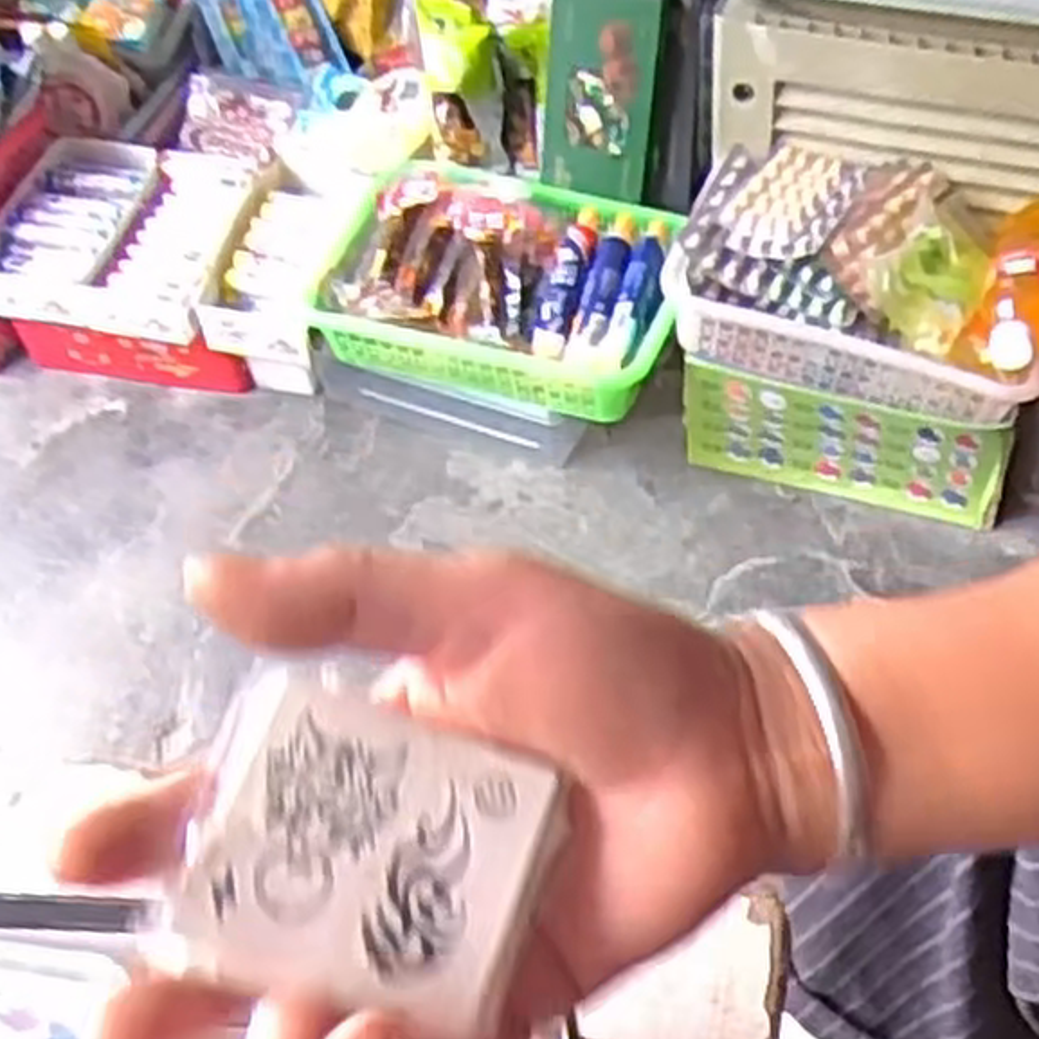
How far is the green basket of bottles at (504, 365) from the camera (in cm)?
99.8
